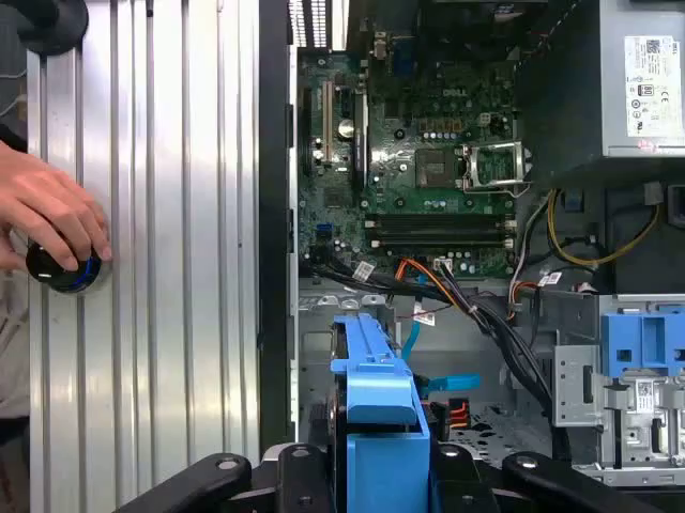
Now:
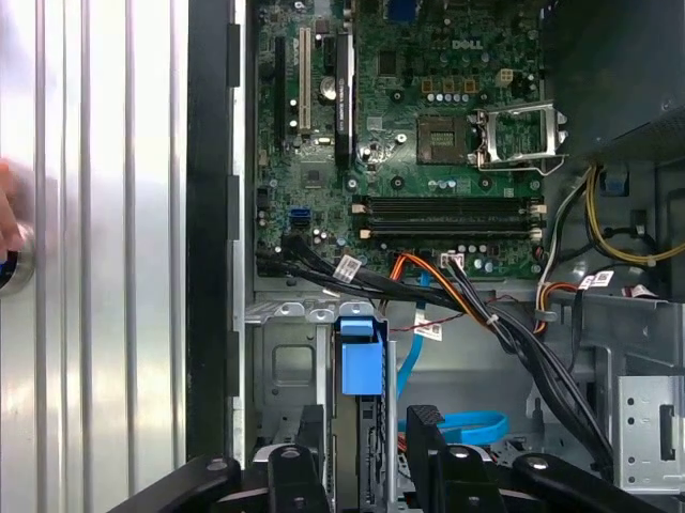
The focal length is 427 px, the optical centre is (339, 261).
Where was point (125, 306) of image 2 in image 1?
[183, 301]
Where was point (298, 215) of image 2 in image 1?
[322, 229]
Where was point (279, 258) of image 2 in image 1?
[308, 262]
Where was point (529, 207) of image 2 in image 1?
[503, 222]
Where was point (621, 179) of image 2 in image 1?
[577, 198]
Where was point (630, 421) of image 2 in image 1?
[563, 376]
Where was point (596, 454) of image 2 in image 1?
[545, 405]
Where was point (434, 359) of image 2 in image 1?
[429, 342]
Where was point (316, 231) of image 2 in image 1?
[336, 241]
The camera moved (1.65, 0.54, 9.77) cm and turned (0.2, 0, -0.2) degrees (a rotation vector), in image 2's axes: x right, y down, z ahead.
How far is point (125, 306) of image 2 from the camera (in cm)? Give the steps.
Match in image 1: (183, 301)
Lens distortion: small
Corrected for the turn = (183, 301) rotated by (-0.2, 0, 0.2) degrees = (183, 302)
Disparity in x = 183 - 125 = 58 px
Pixels from centre = 183 - 339 = -156 px
Depth = (focal length · move right - pixels from centre · move ahead) / disparity = (427 · 1.65 - (-156) · 9.77) / 58 = (704.55 - (-1524.12)) / 58 = 2228.67 / 58 = 38.4 cm
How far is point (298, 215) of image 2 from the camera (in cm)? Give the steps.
Match in image 1: (322, 229)
Lens distortion: small
Corrected for the turn = (322, 229) rotated by (-0.2, 0, 0.2) degrees = (322, 230)
Disparity in x = 322 - 298 = 24 px
Pixels from centre = 322 - 339 = -17 px
Depth = (focal length · move right - pixels from centre · move ahead) / disparity = (427 · 1.65 - (-17) · 9.77) / 24 = (704.55 - (-166.09)) / 24 = 870.64 / 24 = 36.3 cm
